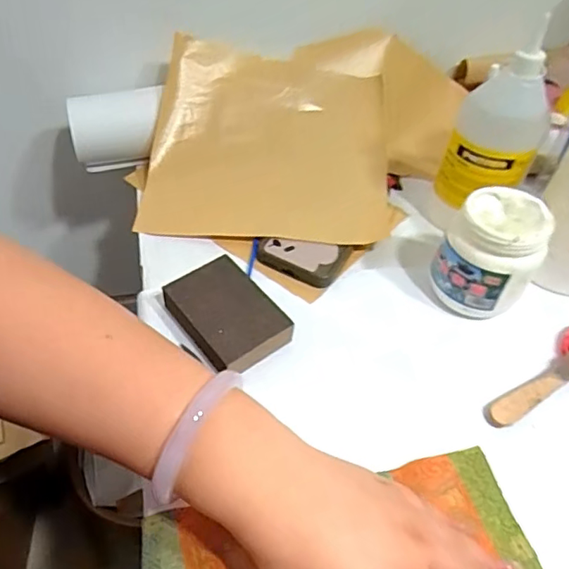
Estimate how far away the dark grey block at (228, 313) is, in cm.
46.0
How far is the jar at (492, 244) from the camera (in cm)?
46.1
